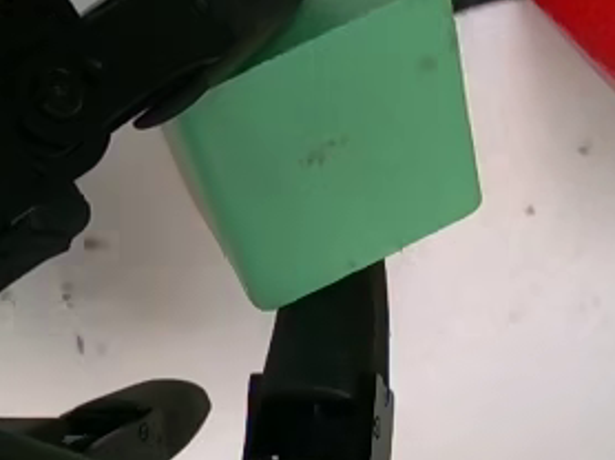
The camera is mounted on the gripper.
From the lens, the spot at pixel column 169, row 359 is about 29 centimetres away.
distance from the spot at pixel column 169, row 359 to the spot at pixel column 567, row 410 is roughly 19 centimetres
The spot at pixel column 563, row 310 is at a depth of 34 centimetres.
Between the spot at pixel column 450, row 361 and the spot at pixel column 89, row 266, the one closer to the camera is the spot at pixel column 89, row 266.
The segment joining the spot at pixel column 563, row 310 and the spot at pixel column 423, row 427 has a length of 7 centimetres.
